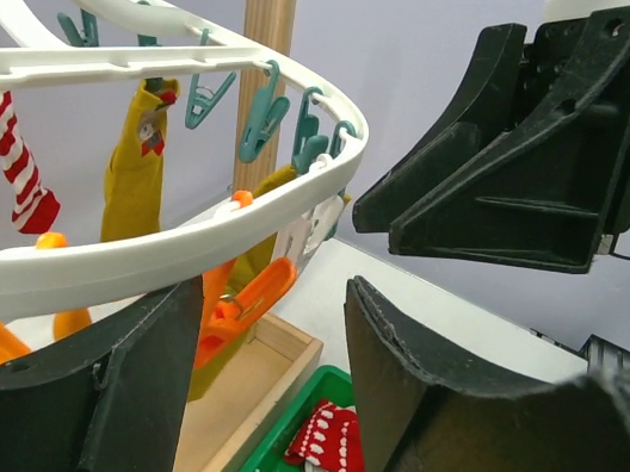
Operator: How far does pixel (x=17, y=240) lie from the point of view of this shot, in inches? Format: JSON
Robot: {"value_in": 23.7}
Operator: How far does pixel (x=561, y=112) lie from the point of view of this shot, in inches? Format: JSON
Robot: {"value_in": 7.1}
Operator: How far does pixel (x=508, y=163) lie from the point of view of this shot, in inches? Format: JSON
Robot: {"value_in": 7.2}
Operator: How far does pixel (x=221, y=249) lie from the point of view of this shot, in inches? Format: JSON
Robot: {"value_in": 5.4}
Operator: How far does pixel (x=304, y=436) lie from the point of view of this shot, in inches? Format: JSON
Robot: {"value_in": 20.2}
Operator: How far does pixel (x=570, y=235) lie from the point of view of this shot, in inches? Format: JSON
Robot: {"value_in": 7.6}
